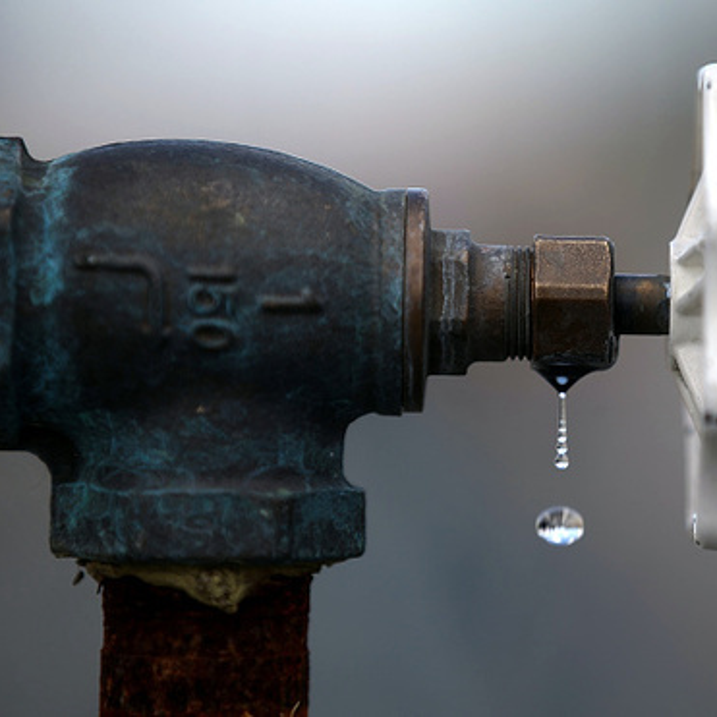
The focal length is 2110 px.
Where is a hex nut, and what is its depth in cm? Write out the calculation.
Pixel: (573, 304)
Edge pixels: (571, 238), (574, 370)
Size in the image = √((574 - 571)² + (370 - 238)²) = 132 px
True size ≈ 2.1 cm
Depth = focal length × true size / size in the image = 2110 × 2.1 / 132 = 33.6 cm
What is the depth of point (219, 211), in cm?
32.0
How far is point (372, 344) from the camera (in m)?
0.325
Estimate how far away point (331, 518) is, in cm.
32.4
